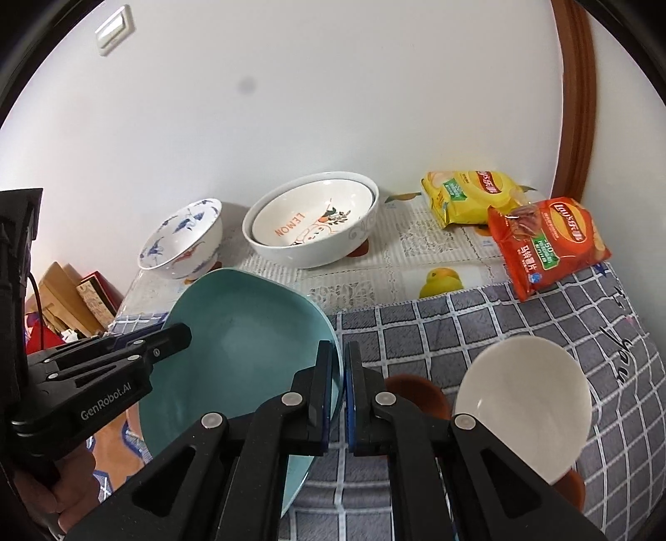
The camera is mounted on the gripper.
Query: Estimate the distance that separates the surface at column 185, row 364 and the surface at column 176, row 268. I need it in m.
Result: around 0.234 meters
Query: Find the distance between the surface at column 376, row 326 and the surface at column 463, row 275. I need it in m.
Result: around 0.123 meters
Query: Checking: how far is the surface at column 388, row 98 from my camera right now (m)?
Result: around 0.320 meters
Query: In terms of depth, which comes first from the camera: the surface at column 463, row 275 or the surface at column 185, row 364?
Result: the surface at column 185, row 364
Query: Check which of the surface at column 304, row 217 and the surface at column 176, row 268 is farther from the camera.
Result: the surface at column 304, row 217
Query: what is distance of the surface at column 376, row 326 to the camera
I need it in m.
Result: around 0.265 meters
